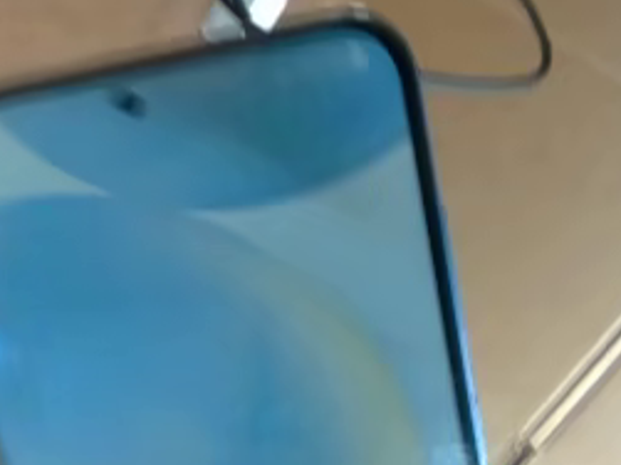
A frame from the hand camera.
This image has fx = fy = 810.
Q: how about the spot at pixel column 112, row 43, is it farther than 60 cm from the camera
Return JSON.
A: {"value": false}
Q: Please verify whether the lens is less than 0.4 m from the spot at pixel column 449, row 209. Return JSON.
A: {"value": false}
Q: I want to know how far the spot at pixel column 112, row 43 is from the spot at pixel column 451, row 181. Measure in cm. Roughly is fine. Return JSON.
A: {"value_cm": 60}
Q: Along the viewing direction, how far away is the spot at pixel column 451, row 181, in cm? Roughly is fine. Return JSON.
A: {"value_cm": 91}
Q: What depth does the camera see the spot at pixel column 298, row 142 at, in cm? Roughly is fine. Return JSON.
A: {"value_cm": 11}
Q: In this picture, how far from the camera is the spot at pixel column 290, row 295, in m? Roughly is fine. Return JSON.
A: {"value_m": 0.13}
